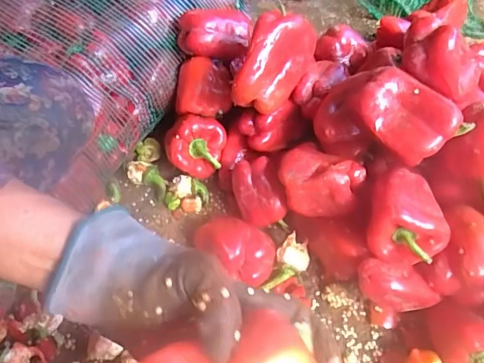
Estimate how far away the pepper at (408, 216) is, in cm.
43.8
